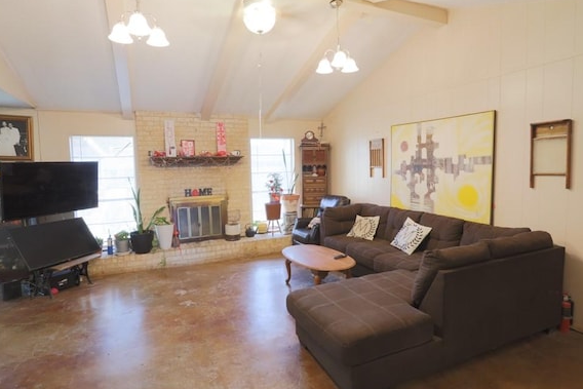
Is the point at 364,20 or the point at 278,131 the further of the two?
the point at 278,131

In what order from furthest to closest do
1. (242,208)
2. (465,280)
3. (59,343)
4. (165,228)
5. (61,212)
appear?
(242,208) → (165,228) → (61,212) → (59,343) → (465,280)

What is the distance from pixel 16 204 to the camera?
3676 mm

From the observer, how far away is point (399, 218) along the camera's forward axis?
13.9 ft

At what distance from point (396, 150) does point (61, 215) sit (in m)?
4.86

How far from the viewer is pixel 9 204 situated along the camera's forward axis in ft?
11.8

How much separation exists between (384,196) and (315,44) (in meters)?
2.37

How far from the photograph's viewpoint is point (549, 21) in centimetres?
284

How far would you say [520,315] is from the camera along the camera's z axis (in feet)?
8.26

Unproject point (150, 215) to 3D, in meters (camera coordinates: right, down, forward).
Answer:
(-2.32, 0.33, 5.32)

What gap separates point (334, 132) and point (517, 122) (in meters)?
3.31

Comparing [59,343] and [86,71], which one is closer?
[59,343]

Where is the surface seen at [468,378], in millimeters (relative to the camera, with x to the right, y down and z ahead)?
(1221, 1265, 2254)

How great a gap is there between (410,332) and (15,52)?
4.70 metres

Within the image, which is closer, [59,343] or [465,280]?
[465,280]

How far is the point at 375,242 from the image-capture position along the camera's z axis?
4175mm

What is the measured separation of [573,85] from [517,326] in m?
2.05

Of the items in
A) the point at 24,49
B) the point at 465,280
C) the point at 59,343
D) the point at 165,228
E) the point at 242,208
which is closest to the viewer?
the point at 465,280

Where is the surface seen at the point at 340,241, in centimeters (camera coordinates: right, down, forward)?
(65, 63, 433)

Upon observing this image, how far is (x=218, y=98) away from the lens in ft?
16.8

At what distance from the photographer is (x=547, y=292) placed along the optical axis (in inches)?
104

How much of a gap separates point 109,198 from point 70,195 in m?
0.95

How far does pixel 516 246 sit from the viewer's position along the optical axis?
249cm
